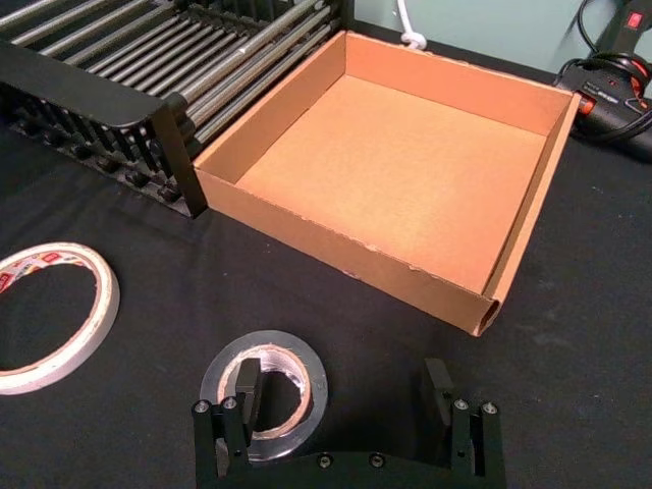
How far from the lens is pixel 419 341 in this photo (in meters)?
0.222

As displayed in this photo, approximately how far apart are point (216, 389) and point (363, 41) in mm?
312

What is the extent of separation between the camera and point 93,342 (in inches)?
8.66

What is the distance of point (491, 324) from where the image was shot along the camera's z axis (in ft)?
0.747

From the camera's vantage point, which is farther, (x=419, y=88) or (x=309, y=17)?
(x=419, y=88)

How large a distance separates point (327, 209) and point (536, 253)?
0.141 meters

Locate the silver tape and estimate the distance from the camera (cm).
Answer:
[267, 346], 20.8 cm

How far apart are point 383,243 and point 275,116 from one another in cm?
13.7

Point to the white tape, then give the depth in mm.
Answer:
(107,300), 230 mm

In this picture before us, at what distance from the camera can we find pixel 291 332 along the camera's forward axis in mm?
227

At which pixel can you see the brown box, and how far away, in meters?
(336, 246), 0.234 meters

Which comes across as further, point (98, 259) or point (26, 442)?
point (98, 259)

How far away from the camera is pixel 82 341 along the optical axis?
0.214 meters

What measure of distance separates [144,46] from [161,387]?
1.160ft

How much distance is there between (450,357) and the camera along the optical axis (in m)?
0.216

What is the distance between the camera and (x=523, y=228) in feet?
0.719

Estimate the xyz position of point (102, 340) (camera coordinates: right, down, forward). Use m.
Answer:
(-0.129, 0.051, 0.227)

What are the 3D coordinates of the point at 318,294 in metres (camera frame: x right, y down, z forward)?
(-0.006, 0.027, 0.241)

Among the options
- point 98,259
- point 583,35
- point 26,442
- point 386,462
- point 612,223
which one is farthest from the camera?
point 583,35

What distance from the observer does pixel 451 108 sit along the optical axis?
0.352m
